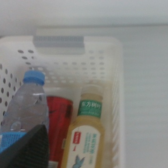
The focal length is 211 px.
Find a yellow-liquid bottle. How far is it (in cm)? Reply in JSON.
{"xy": [86, 130], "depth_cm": 31.0}
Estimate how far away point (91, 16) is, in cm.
46.4
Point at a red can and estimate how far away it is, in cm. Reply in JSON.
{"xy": [58, 123], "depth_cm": 33.4}
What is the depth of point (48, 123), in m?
0.319
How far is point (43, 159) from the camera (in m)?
0.108
